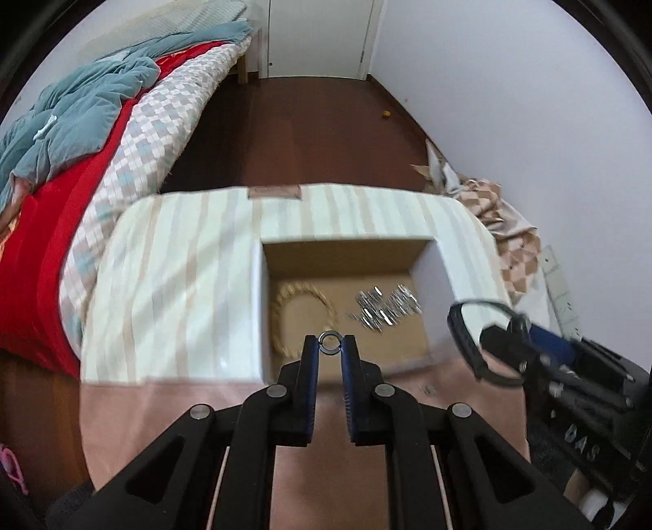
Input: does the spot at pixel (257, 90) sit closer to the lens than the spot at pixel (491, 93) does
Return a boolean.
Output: False
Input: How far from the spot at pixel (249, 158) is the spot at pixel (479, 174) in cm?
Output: 105.9
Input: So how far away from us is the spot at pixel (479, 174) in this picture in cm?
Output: 89.8
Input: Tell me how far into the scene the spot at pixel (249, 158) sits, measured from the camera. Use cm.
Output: 104.8
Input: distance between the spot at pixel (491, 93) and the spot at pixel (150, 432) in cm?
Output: 134.5
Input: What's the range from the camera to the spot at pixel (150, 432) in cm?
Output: 17.0
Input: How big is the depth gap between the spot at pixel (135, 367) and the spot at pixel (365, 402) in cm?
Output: 13.6
